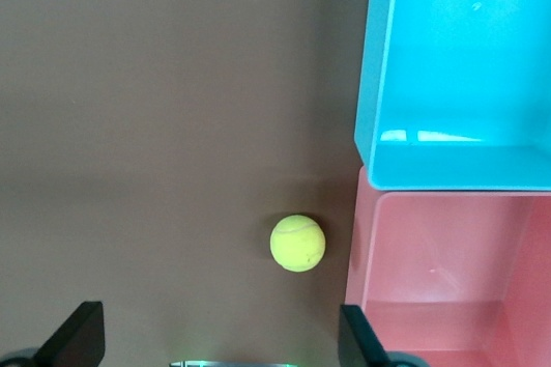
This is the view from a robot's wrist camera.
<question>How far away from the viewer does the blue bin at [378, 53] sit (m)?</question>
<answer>0.344</answer>
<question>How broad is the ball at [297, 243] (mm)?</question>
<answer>66</answer>
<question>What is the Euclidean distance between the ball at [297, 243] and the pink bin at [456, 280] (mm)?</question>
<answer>242</answer>
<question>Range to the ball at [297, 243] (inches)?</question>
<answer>18.4</answer>
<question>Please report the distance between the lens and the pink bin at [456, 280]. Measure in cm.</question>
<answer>53.7</answer>
